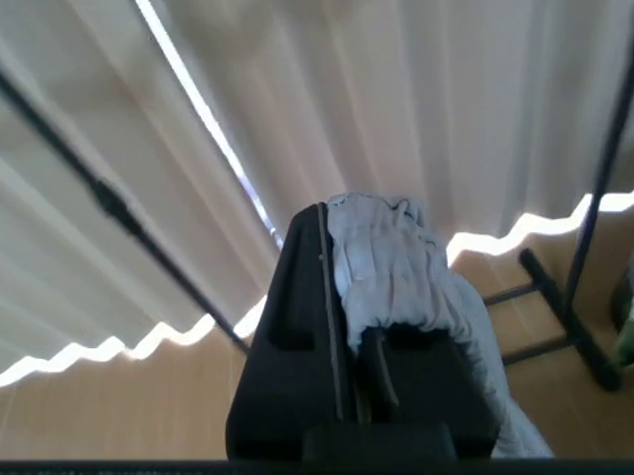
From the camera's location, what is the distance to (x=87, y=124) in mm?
760

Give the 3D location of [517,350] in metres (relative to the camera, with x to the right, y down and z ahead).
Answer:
(0.496, 0.280, 1.072)

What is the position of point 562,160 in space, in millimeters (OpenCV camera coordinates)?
(595, -189, 1051)

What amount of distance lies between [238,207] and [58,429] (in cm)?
98.3

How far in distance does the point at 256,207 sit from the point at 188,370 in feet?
2.055

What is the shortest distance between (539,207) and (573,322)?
321 millimetres

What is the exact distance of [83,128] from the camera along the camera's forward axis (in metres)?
0.762

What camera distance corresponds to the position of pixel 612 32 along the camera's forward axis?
0.811 meters

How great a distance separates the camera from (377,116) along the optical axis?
2.924 feet

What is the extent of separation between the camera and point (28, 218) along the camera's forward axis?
0.951 meters

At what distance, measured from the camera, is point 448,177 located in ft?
3.505

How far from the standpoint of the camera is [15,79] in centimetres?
69.5

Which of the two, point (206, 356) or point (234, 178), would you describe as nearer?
point (234, 178)

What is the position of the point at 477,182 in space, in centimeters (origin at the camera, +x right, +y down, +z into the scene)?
(40.0, -13.9, 108.2)

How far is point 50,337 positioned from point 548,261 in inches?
59.66

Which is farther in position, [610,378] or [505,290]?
[505,290]

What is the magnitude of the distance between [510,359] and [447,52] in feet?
2.392

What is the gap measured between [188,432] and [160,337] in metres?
0.347

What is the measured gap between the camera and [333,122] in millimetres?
867

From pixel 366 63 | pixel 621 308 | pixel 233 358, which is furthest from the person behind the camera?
pixel 233 358

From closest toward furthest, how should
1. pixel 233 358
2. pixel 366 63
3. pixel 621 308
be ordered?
1. pixel 366 63
2. pixel 621 308
3. pixel 233 358

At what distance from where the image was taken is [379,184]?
1.051 m

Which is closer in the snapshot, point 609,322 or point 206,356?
point 609,322
